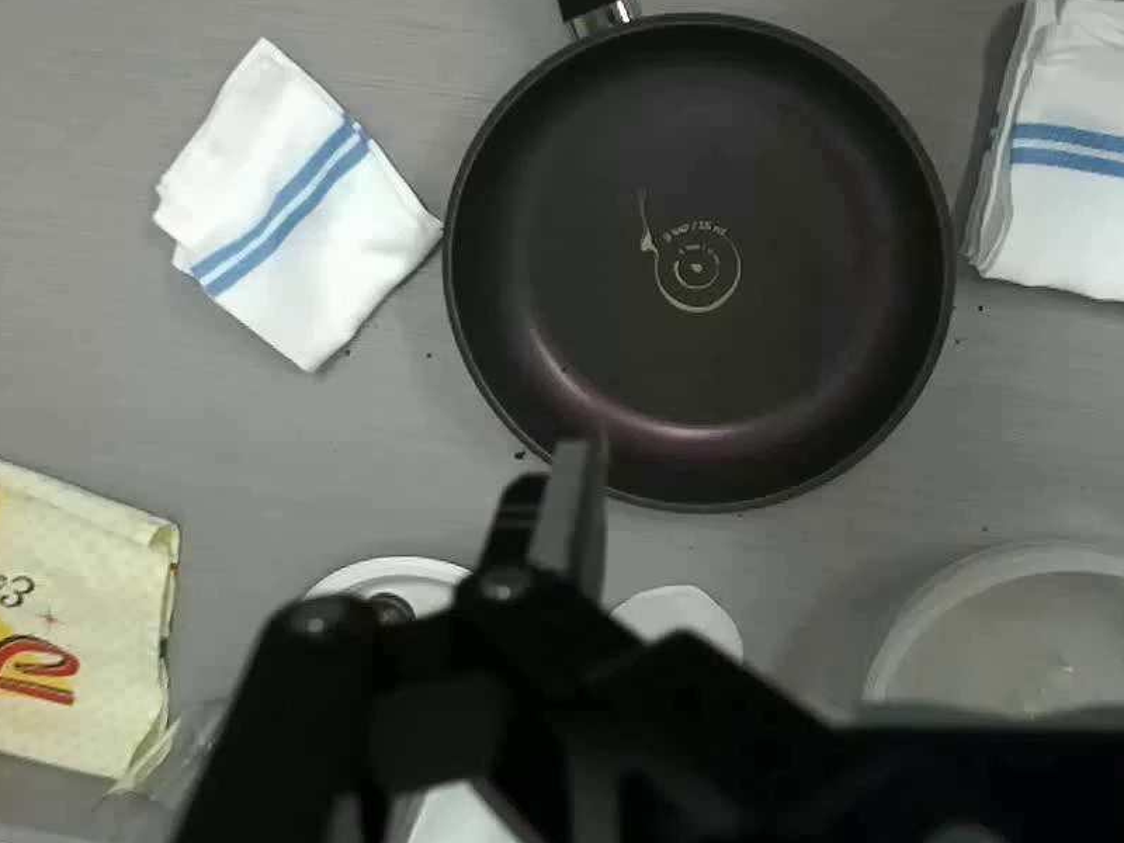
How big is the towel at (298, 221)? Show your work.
Real span ~ 15.9 cm
Edge pixels: (199, 131), (383, 298)
Span in pixels = sqrt((383 - 199)**2 + (298 - 131)**2) = 248 px
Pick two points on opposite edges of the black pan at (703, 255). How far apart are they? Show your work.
Real span ~ 29.0 cm
Edge pixels: (466, 157), (950, 242)
Span in pixels = sqrt((950 - 466)**2 + (242 - 157)**2) = 491 px
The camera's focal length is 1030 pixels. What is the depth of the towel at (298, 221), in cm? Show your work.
Distance from the camera = focal length * real span / span in pixels = 1030 * 15.9 / 248 = 66.0 cm
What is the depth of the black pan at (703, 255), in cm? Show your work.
Distance from the camera = focal length * real span / span in pixels = 1030 * 29.0 / 491 = 60.8 cm
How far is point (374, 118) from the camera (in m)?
0.67
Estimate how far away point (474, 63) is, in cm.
65.6
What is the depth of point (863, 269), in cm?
65.3
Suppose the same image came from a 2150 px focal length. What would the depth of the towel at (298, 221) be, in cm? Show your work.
Distance from the camera = focal length * real span / span in pixels = 2150 * 15.9 / 248 = 137.8 cm
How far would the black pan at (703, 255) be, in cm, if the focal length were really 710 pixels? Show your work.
Distance from the camera = focal length * real span / span in pixels = 710 * 29.0 / 491 = 41.9 cm
